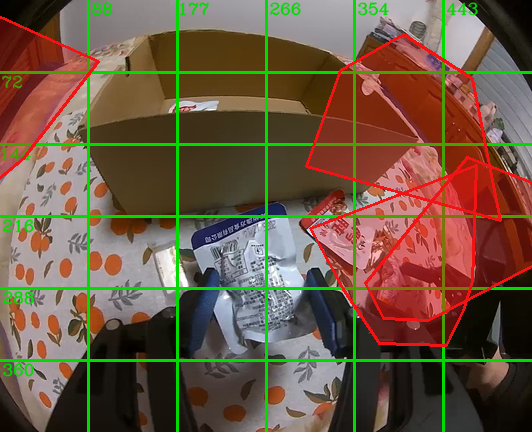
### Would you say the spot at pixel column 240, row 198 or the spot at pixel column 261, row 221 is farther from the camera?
spot at pixel column 240, row 198

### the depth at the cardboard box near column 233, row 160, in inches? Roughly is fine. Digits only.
6

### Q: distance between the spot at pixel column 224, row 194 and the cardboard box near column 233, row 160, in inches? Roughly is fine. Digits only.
2

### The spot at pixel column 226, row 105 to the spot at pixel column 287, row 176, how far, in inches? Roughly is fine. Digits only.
8

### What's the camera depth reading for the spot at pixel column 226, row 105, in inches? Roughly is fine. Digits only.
12

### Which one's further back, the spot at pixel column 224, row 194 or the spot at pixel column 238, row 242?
spot at pixel column 224, row 194

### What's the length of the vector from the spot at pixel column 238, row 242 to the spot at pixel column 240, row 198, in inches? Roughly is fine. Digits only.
3

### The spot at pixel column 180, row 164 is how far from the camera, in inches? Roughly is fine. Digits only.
5

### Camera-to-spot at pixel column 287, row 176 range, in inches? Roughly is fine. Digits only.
7

